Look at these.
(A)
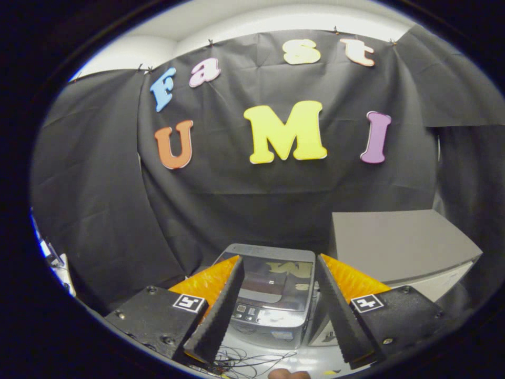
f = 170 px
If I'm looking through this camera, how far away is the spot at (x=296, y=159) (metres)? Approximately 0.748 m.
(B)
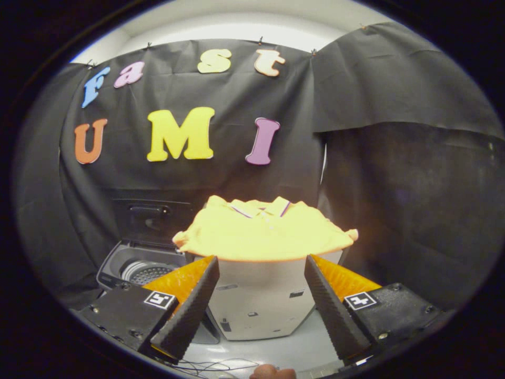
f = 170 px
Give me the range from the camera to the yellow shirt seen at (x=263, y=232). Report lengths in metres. The camera is 0.379 m from the yellow shirt seen at (x=263, y=232).
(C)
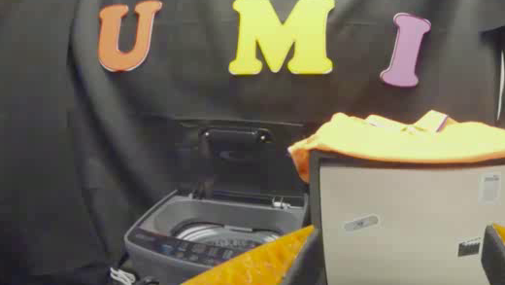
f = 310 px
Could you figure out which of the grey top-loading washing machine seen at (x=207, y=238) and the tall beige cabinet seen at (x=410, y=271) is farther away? The grey top-loading washing machine, by depth.
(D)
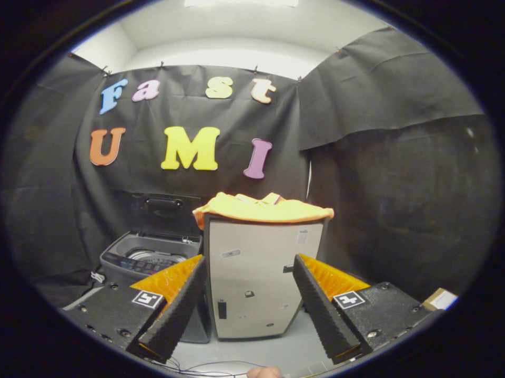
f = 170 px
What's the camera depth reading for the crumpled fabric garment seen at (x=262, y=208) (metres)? Roughly 0.538 m.
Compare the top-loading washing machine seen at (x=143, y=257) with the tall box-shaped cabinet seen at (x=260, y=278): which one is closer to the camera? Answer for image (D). The tall box-shaped cabinet is in front.
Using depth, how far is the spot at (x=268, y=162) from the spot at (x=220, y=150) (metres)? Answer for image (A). About 0.258 m apart.
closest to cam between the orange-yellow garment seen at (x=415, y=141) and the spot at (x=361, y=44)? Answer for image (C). The orange-yellow garment seen at (x=415, y=141) is nearer.
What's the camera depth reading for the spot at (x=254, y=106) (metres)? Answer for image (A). 0.710 m or so.
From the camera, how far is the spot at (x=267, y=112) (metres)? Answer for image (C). 1.108 m.
